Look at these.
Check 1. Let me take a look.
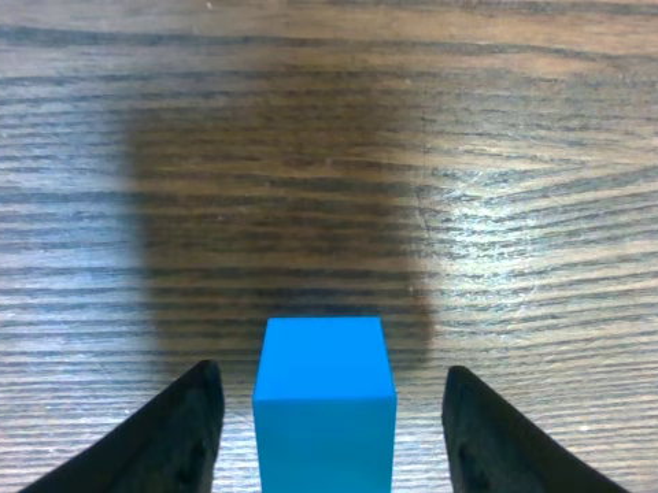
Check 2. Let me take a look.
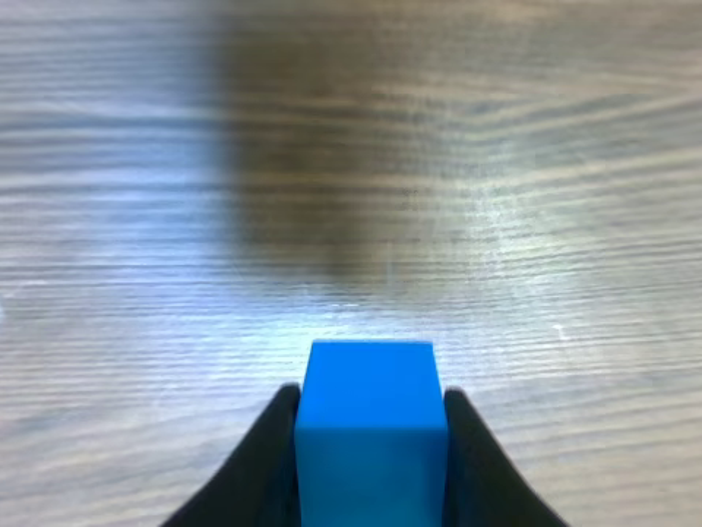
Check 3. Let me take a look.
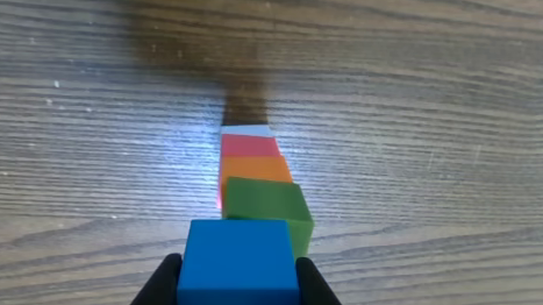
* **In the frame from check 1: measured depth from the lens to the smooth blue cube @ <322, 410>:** 0.08 m
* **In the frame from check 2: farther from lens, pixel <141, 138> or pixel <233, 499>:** Pixel <141, 138>
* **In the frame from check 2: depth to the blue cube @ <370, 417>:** 0.08 m
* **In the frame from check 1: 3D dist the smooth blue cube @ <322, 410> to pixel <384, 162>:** 0.05 m
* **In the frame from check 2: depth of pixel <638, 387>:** 0.16 m
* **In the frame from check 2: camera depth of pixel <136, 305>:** 0.14 m
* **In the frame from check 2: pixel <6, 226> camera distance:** 0.13 m
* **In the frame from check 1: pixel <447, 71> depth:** 0.08 m
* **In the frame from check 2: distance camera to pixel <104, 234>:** 0.13 m
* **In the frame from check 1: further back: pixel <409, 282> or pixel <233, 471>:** Pixel <409, 282>
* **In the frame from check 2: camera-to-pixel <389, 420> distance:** 0.08 m
